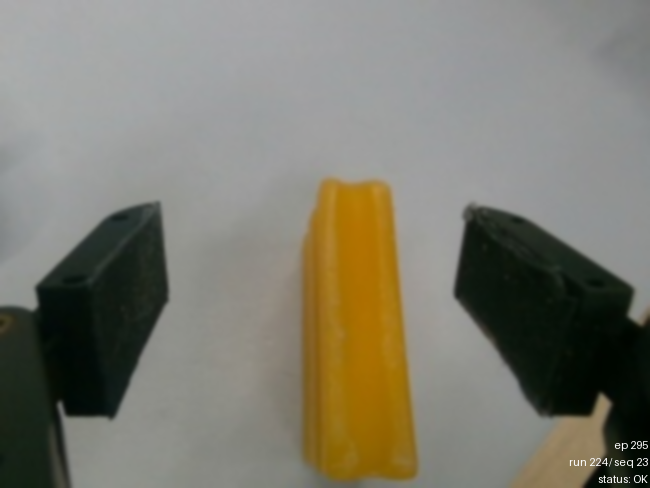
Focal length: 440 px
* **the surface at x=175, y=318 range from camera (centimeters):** 21.3
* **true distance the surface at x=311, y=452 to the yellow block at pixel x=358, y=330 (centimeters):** 6.2
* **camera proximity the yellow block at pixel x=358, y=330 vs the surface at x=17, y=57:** yellow block at pixel x=358, y=330
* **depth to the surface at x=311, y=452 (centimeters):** 18.1
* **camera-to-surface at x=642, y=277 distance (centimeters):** 26.2
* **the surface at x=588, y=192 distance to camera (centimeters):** 28.0
